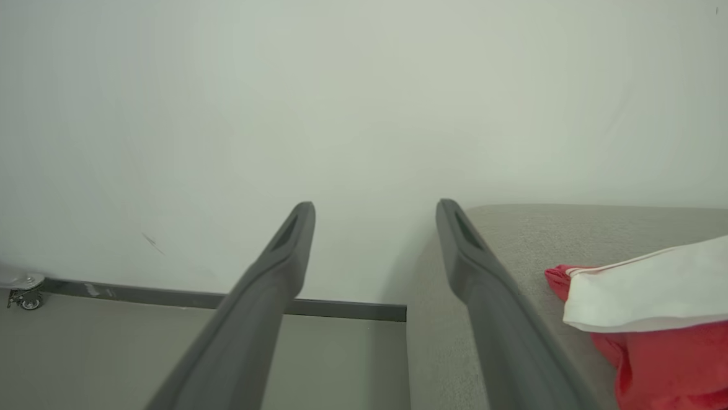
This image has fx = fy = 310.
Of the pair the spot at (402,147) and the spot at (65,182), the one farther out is the spot at (65,182).
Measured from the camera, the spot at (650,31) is 345 millimetres away.
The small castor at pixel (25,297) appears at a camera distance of 626 millimetres.
